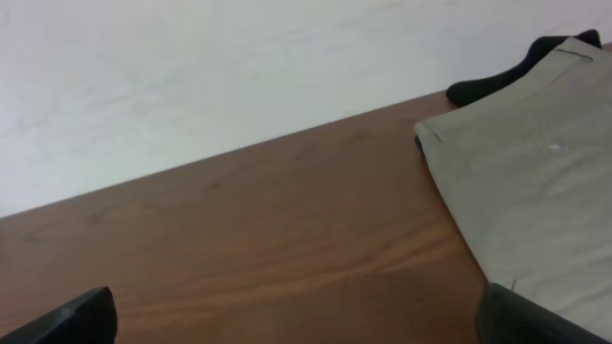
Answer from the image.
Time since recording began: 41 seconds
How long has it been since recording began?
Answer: It has been 41 seconds since recording began.
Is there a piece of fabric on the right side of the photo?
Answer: Yes, there is.
For this image, determine the depth of the spot at pixel column 82, row 52. Measure in meters. Leave out the unit.
Answer: 0.528
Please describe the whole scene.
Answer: A brown wood-grain surface runs across the view at a slant, with a plain pale area beyond it. A greyish-beige piece of fabric lies at the right, with something black behind its top edge. Dark gripper tips show at the two bottom corners.
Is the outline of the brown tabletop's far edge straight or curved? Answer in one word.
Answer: Straight
